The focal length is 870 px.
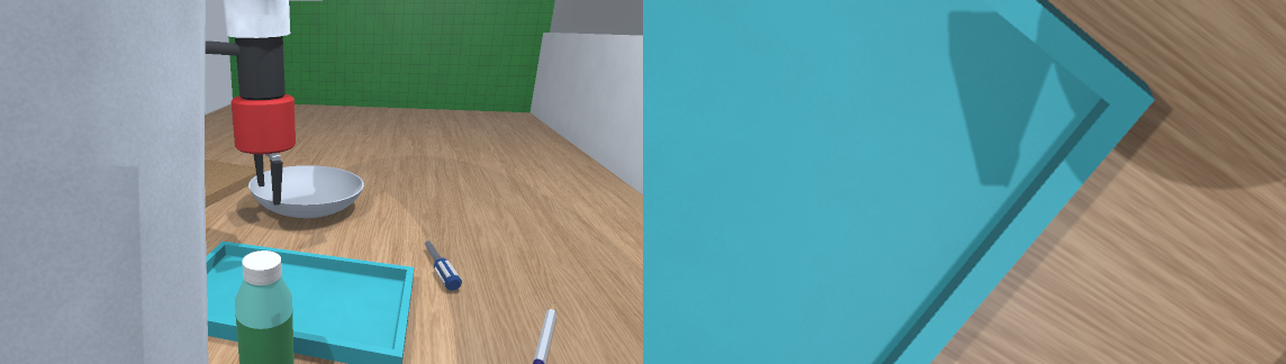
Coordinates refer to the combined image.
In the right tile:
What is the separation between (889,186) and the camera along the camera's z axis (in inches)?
9.53

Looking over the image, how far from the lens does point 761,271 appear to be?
0.833ft

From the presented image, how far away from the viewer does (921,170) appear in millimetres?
240

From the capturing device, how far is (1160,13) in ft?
0.733

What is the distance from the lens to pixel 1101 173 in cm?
23.8

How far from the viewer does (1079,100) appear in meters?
0.229

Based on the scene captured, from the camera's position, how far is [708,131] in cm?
24.3

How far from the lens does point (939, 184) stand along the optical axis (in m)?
0.240
